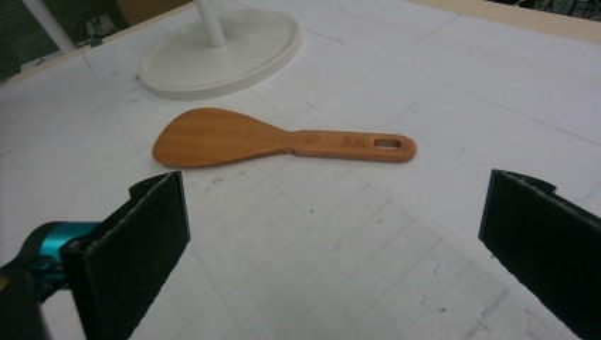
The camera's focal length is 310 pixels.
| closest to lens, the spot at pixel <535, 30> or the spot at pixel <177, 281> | The spot at pixel <177, 281>. |
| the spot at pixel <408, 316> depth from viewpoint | 16cm. |
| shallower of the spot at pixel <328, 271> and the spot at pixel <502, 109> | The spot at pixel <328, 271>. |
